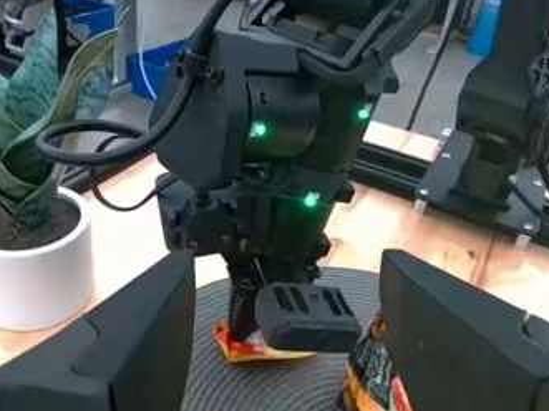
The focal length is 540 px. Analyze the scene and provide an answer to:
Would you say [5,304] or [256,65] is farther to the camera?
[5,304]

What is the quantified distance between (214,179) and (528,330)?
18.4 cm

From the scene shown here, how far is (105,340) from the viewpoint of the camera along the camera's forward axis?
0.07 metres

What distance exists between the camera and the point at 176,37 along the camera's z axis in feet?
10.74

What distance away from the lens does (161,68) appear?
8.761ft

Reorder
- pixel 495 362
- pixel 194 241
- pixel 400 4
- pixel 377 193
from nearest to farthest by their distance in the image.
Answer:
pixel 495 362
pixel 400 4
pixel 194 241
pixel 377 193

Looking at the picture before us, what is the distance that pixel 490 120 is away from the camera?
1.744ft

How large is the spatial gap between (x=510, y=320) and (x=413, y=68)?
3783mm

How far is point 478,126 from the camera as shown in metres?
0.55

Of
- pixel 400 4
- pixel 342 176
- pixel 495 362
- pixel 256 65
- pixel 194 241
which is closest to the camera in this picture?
pixel 495 362

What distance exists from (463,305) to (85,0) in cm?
355.0

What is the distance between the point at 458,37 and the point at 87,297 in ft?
14.11

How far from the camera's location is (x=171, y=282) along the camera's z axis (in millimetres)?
87

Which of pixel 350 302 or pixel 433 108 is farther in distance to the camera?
pixel 433 108

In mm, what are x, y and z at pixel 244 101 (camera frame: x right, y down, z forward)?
(-14, -46, 237)

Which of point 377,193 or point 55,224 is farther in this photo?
point 377,193

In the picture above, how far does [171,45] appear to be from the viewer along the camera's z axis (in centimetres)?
293.0

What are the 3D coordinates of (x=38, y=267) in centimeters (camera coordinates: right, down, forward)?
(-16.6, 4.4, 37.0)

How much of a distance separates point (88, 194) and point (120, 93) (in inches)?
95.63

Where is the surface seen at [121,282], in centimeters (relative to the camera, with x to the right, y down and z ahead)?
(-13.1, 6.5, 45.3)

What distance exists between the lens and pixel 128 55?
2796mm

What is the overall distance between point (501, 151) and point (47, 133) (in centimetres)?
44.1

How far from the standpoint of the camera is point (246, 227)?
0.31m
